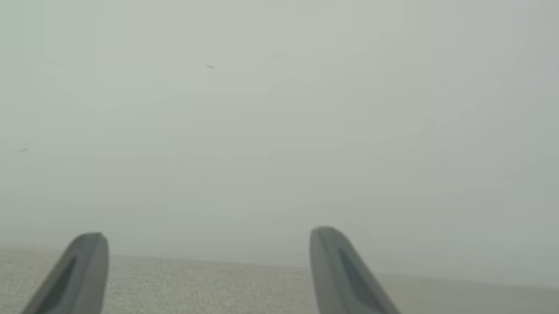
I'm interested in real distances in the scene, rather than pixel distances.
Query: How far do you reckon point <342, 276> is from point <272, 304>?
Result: Estimated: 0.353 m.
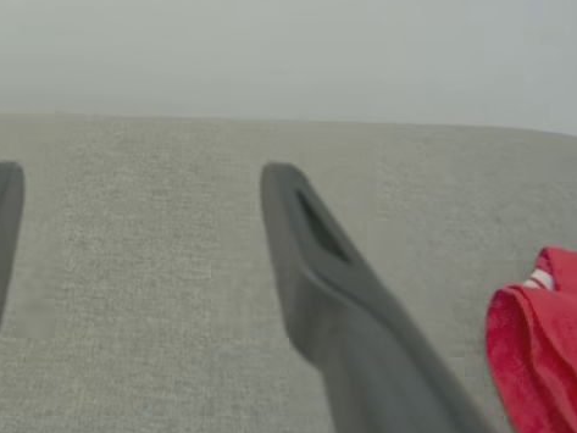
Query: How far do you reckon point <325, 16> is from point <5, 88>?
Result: Estimated: 0.355 m.
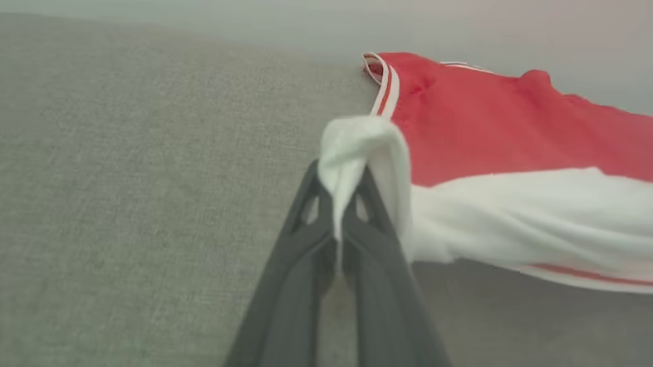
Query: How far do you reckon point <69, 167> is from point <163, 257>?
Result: Estimated: 0.080 m.
